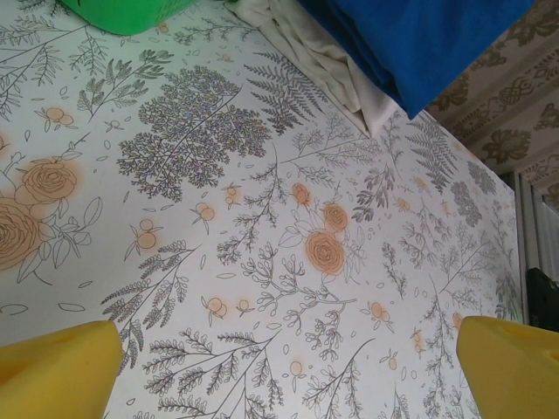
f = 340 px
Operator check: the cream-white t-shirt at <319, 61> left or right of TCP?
right

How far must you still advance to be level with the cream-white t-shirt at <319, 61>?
35.1 cm

